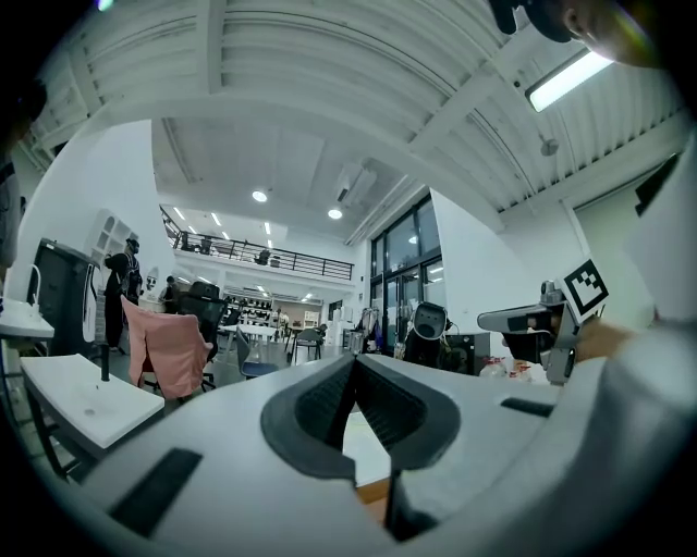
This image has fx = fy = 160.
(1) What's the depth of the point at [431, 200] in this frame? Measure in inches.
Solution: 158.3 in.
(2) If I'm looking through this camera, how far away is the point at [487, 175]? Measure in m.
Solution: 1.426 m.
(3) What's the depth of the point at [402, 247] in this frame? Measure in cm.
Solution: 495.4 cm.
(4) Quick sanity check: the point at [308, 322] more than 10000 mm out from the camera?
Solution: No.
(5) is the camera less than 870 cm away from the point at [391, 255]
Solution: Yes.
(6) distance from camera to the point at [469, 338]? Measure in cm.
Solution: 163.5 cm.
